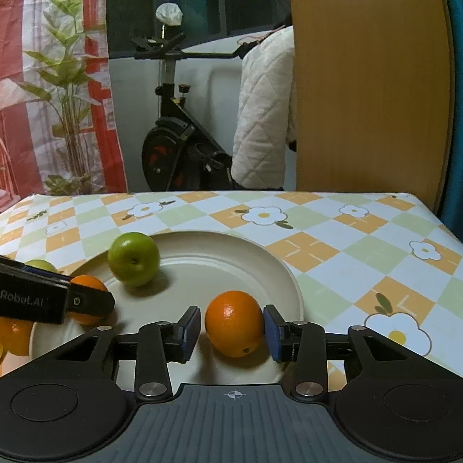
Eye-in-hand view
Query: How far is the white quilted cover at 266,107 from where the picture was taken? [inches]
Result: 24.6 in.
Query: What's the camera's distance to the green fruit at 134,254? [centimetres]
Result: 19.7 cm.
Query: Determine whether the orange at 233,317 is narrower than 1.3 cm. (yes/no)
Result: No.
